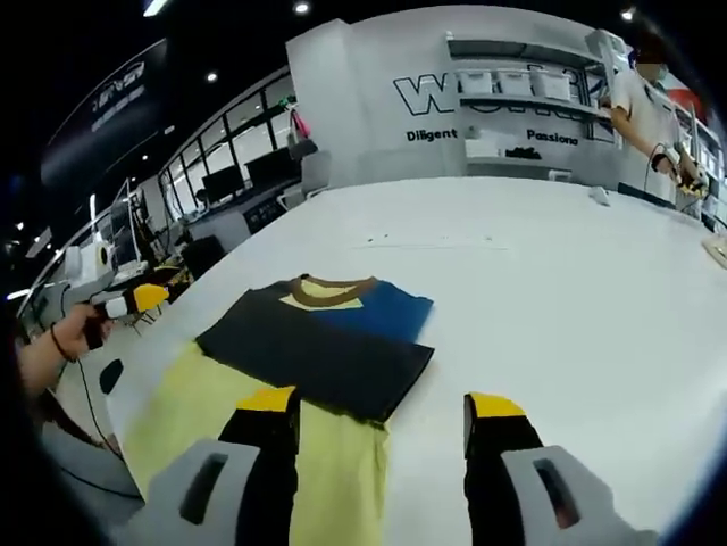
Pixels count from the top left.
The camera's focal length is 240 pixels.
- I want to know how far pixel (495, 308) is from the camera.
- 10.0 inches
- When you look at this photo, can you tell me which of the two, pixel (492, 263) or pixel (342, 132), is positioned farther away from the camera that took it?
- pixel (342, 132)
- Which is at a greater distance from the camera, pixel (409, 231) or pixel (400, 140)?
- pixel (400, 140)
- Which has the larger distance to the camera, pixel (461, 356) or pixel (209, 360)?
- pixel (209, 360)
- Kindly provide the distance between pixel (209, 360) and pixel (495, 308).
- 14.9 inches
